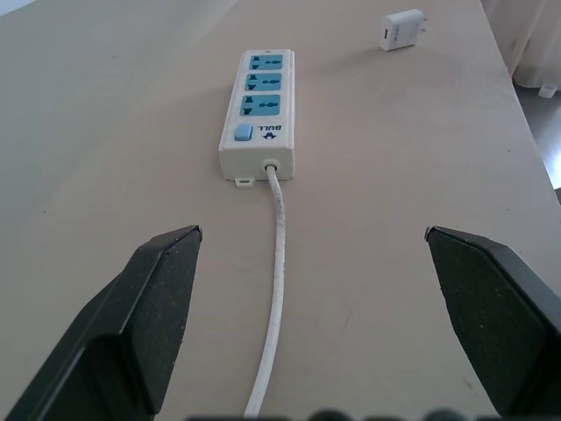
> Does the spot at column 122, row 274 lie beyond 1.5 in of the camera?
Yes.
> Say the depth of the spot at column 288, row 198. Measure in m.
0.266 m.
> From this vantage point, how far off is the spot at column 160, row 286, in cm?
7.1 cm.
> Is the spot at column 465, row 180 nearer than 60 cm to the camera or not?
Yes.
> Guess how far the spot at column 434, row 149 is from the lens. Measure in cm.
29.8 cm.
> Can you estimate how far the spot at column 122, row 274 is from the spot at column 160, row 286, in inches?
0.3 in.
